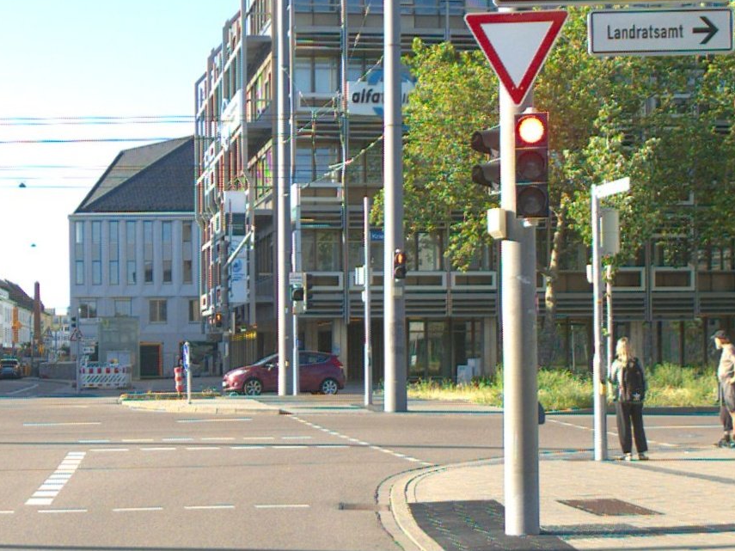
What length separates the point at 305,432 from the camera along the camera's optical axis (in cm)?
2376

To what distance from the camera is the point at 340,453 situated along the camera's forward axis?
19709 millimetres

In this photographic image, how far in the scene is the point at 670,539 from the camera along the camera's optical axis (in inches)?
424

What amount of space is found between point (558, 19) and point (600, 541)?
13.0ft

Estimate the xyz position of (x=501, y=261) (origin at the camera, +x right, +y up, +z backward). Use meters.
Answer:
(6.38, 0.59, -67.89)

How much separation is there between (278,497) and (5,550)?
4280 millimetres

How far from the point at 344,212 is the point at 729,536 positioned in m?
55.7

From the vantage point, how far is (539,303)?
69262 millimetres

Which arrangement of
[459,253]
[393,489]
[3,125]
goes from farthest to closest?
1. [459,253]
2. [3,125]
3. [393,489]

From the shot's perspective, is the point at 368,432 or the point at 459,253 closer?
the point at 368,432

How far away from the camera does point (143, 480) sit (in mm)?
15521

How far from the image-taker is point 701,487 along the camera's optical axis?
14.6m

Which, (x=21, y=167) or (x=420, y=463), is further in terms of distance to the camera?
(x=21, y=167)

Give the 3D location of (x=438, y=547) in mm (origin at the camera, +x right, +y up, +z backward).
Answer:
(545, -1998, -10688)

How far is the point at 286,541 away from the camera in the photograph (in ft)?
35.3

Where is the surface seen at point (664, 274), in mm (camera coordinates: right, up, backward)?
(14692, -16, -70886)

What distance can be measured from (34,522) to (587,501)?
5388mm

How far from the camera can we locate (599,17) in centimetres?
1358

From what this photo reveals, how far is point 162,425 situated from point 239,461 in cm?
723

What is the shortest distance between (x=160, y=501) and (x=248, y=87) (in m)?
55.2

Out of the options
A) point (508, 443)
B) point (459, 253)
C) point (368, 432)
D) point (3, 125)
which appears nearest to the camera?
point (508, 443)

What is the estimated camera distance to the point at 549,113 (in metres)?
58.5

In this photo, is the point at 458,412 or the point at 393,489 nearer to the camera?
the point at 393,489
